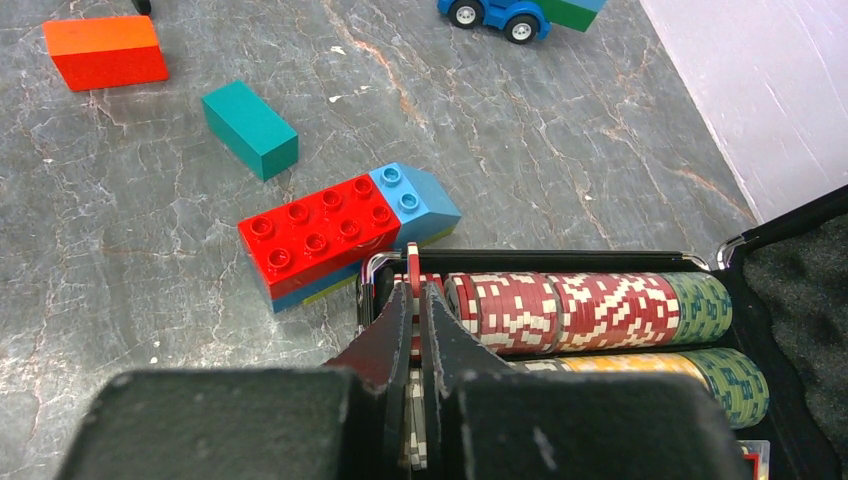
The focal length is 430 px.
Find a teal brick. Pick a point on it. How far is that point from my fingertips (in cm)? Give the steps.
Where the fingertips would meet: at (418, 291), depth ≈ 14.9 cm
Teal brick: at (254, 132), depth ≈ 22.9 cm
Ahead = object depth - fingertip depth = 22.9 - 14.9 = 8.0 cm
Right of the fingertips ≈ -8.8 cm
Down from the fingertips ≈ -7.5 cm
Distance = √(ahead² + right² + down²) = √(8.0² + (-8.8)² + (-7.5)²) = 14.1 cm
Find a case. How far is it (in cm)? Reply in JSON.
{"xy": [781, 272], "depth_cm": 23.0}
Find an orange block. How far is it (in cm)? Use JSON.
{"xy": [104, 52], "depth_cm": 23.0}
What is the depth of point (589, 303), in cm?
20.4
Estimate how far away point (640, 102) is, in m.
0.370
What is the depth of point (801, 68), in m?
0.314
